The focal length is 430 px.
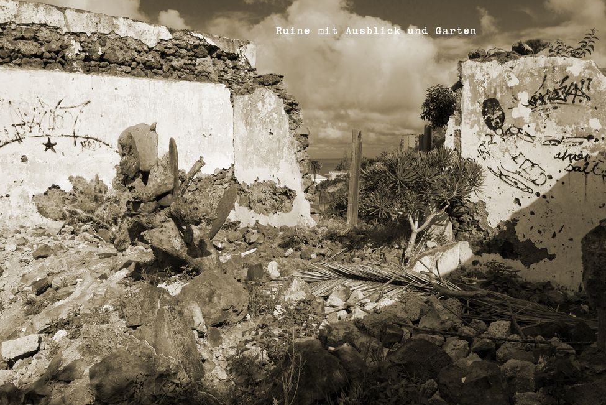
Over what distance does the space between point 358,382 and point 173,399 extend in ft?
4.09

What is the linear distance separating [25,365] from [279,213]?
16.9ft

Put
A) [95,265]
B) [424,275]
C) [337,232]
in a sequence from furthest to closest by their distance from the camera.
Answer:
[337,232], [95,265], [424,275]

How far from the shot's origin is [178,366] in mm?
3183

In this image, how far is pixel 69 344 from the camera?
381 cm

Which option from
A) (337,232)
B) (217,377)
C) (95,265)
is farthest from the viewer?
(337,232)

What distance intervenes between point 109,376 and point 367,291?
261 cm

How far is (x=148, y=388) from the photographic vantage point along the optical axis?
2.91 m

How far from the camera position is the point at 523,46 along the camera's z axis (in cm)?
597

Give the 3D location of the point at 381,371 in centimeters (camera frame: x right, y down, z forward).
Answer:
(54, 117, 298)

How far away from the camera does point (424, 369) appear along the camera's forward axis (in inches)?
119

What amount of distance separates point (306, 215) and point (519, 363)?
574 cm

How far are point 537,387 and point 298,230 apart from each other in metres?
5.40

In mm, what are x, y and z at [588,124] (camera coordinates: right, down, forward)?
(3695, -1012, 5588)

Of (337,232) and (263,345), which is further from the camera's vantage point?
(337,232)

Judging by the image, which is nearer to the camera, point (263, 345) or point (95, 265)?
point (263, 345)

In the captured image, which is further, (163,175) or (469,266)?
(469,266)

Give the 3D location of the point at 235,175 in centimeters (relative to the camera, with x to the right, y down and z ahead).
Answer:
(-134, -54, 856)

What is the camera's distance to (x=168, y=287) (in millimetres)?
4926

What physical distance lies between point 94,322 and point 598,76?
654cm

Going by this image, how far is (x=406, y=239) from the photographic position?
6536mm

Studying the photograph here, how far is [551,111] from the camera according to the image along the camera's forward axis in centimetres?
573

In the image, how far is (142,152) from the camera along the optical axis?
4706 mm
